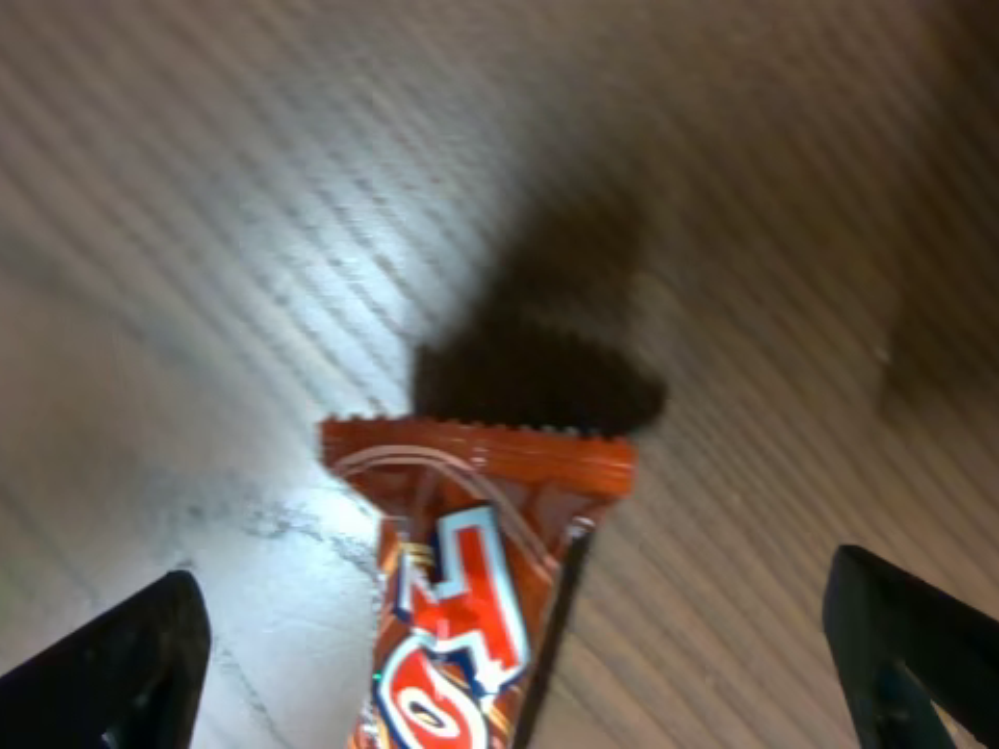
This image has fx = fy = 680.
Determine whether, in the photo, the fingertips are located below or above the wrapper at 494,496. below
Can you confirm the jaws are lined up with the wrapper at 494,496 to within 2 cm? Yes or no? yes
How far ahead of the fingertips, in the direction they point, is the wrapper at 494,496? 1.8 cm
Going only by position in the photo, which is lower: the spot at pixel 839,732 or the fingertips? the spot at pixel 839,732
